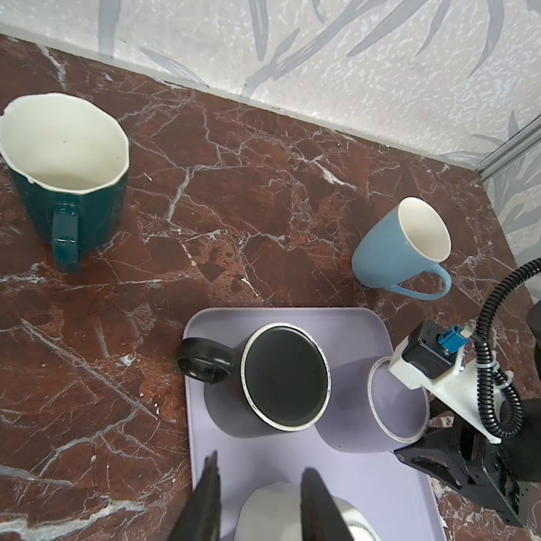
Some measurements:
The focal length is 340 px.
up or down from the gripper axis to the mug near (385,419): down
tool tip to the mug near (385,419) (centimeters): 25
